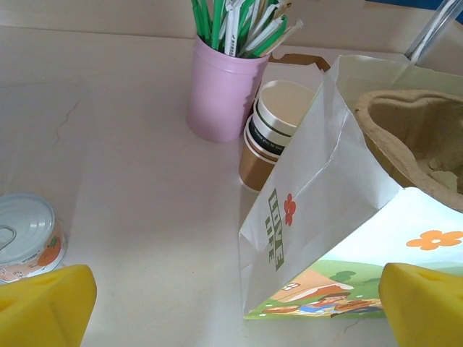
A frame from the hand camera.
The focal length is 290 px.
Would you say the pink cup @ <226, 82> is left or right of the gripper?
Left.
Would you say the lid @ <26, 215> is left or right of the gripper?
Left.
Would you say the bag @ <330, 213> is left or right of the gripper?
Right.
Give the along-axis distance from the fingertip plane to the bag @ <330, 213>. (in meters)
Approx. 0.074 m.
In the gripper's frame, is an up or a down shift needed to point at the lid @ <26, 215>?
Down.
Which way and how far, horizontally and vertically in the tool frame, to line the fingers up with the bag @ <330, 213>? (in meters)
0.057 m to the right, then 0.023 m down.
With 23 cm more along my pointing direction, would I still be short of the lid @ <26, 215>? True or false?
False.
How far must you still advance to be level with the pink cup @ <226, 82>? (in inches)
Approx. 13.2 in.
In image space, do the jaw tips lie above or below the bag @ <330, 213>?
Below.
